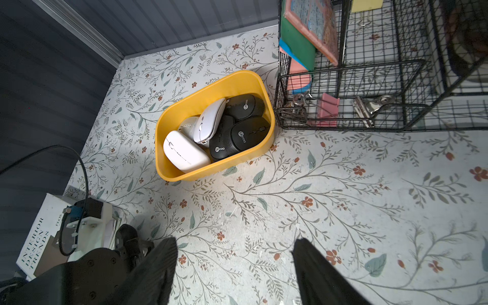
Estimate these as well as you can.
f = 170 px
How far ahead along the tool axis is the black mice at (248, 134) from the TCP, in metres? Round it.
0.22
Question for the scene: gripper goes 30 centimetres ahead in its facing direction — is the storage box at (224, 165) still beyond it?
no
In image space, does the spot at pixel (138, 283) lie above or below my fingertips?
below
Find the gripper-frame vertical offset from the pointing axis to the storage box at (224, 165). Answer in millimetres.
down: 74
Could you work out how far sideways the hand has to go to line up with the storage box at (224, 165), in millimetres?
left: 24
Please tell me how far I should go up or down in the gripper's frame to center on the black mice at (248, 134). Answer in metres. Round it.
down: 0.03
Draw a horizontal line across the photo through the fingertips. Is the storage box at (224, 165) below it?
no
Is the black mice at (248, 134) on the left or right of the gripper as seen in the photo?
right
